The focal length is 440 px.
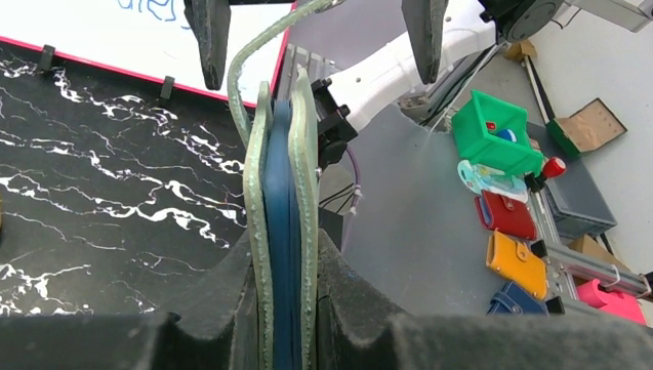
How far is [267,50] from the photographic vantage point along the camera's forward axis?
2.067 ft

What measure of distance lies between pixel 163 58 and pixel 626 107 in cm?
280.5

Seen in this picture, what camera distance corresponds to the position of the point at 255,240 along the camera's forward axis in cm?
9.2

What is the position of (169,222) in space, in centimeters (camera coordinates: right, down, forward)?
(-18.6, 4.5, 51.4)

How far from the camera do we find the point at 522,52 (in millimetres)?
3384

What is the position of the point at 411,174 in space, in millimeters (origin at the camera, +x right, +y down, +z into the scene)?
(146, -18, 780)

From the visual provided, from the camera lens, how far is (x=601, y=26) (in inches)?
113.92

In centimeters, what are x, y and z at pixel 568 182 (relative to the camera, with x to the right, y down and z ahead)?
(131.6, -1.2, 250.1)

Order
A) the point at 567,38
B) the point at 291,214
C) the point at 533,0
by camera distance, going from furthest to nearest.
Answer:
the point at 567,38 > the point at 533,0 > the point at 291,214

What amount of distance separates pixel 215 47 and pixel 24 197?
39.5 centimetres

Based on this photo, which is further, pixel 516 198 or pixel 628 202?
pixel 628 202

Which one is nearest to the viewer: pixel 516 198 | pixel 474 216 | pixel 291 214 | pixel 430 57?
pixel 291 214

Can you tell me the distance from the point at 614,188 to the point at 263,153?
2.93 m

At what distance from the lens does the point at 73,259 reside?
1.442 ft

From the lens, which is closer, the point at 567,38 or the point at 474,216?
the point at 474,216

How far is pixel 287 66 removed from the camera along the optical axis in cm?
78.4

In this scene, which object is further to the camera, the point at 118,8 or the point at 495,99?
the point at 495,99

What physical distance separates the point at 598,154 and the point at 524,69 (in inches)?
39.88

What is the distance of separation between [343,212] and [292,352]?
0.55 meters

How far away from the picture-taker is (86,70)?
580mm

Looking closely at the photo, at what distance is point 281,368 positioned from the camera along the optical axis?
9.9 cm

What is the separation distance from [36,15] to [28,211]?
0.26m

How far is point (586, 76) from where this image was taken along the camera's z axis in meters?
2.89
